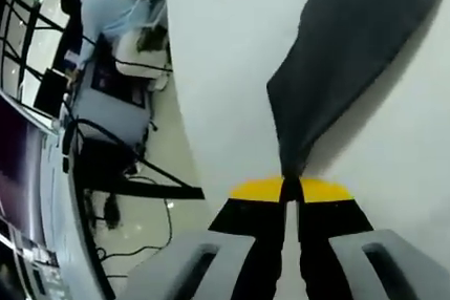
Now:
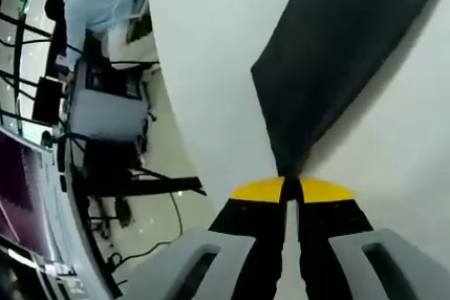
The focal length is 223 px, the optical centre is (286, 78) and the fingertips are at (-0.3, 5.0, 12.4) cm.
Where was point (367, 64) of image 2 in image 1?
[364, 78]
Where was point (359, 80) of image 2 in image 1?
[355, 90]
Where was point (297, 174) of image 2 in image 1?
[298, 175]
